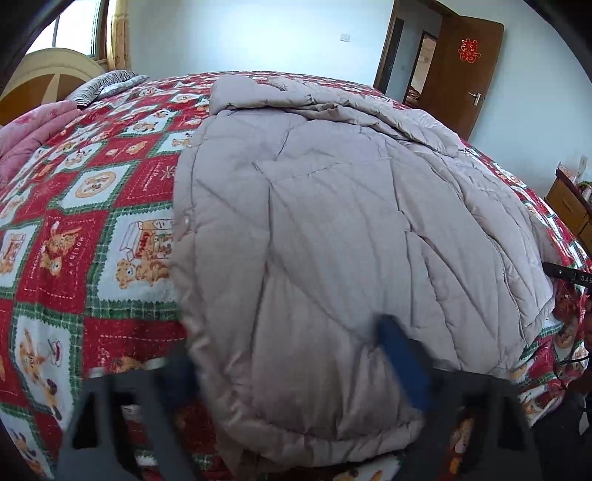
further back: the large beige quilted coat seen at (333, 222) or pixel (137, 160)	pixel (137, 160)
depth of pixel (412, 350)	7.3 centimetres
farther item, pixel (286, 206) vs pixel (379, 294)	pixel (286, 206)
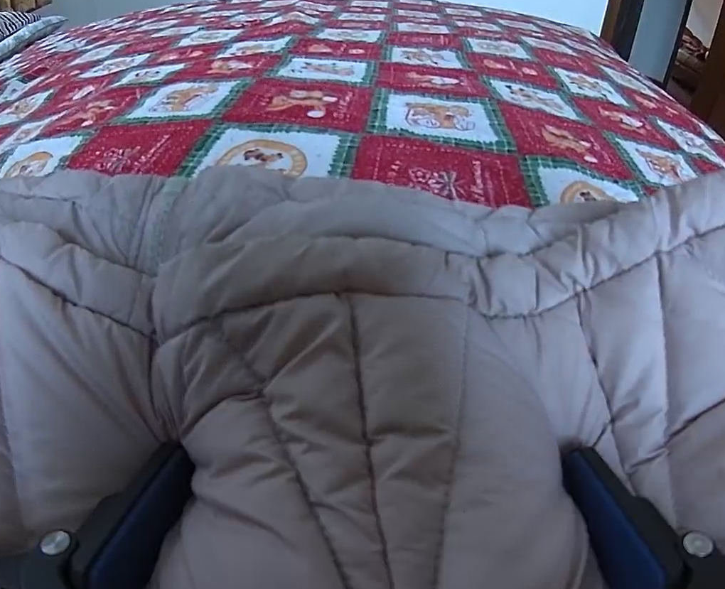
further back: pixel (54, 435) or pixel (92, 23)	pixel (92, 23)
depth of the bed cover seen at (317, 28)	51.9 centimetres
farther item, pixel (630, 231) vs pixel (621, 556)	pixel (630, 231)
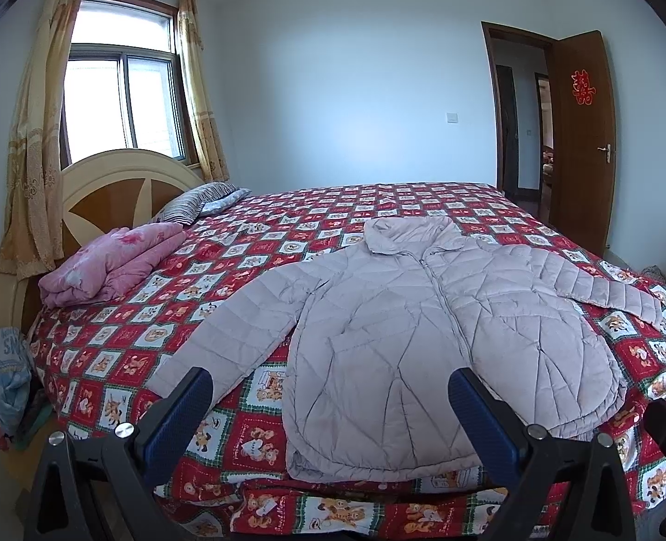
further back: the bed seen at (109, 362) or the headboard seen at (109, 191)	the headboard
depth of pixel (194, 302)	61.1 centimetres
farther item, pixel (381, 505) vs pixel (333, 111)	pixel (333, 111)
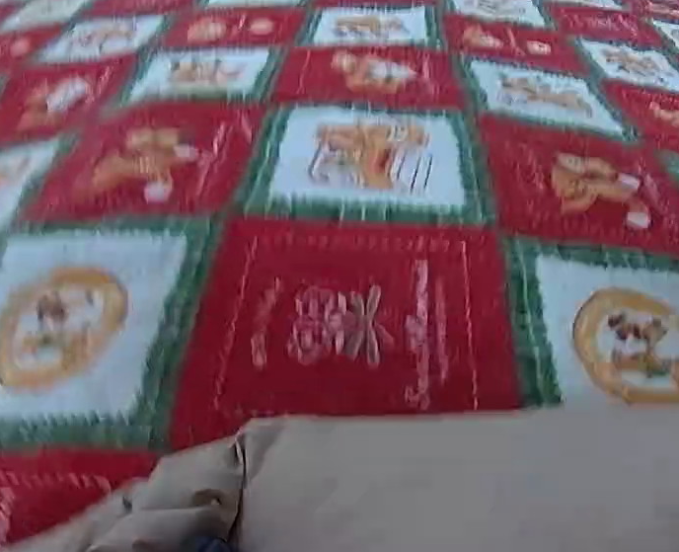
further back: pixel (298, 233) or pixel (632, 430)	pixel (298, 233)
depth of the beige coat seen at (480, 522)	9.9 centimetres
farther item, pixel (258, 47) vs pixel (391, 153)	pixel (258, 47)
